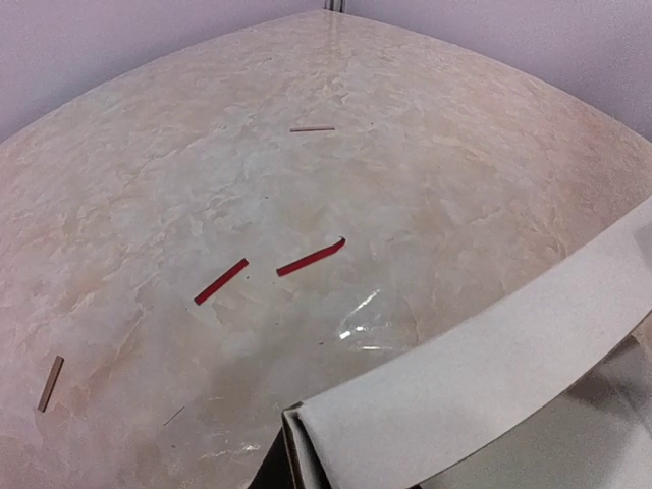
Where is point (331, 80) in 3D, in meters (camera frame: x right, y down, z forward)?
(0.005, -0.169, 0.345)

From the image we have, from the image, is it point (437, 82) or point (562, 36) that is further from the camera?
point (562, 36)

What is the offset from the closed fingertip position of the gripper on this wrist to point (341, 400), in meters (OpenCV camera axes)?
(0.002, -0.019, -0.026)

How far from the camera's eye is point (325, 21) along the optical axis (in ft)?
1.683

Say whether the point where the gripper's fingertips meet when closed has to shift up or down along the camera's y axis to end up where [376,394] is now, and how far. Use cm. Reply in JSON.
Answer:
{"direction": "up", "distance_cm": 2.1}

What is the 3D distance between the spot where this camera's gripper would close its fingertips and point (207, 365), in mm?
77

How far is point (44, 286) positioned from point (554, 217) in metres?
0.342

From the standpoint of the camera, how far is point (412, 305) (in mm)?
175

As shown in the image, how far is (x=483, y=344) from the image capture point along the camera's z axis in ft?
0.226

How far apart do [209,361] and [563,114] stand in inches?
17.99

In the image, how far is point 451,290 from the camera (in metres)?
0.182

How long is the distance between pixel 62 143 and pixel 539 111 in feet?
1.656

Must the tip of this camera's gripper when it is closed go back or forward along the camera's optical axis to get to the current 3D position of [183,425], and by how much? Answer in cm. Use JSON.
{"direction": "forward", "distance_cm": 3.5}

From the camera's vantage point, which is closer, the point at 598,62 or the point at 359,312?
the point at 359,312

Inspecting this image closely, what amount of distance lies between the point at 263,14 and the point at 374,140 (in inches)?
16.27

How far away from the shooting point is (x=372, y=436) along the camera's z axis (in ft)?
0.201

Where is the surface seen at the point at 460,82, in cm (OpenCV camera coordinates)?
(15.8, -19.3, 37.7)

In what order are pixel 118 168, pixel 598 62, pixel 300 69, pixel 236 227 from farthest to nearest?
pixel 598 62 > pixel 300 69 > pixel 118 168 > pixel 236 227

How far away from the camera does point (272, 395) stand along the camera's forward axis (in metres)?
0.142

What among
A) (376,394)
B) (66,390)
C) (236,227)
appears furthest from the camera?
(236,227)

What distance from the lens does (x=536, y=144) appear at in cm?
29.7

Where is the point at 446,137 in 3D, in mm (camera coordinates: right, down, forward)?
(101, -92, 285)

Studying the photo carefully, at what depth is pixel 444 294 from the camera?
0.181m

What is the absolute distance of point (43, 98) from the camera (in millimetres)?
300

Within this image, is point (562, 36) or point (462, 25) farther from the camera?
point (462, 25)

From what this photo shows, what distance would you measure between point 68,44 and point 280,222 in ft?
1.166

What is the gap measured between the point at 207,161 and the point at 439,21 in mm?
529
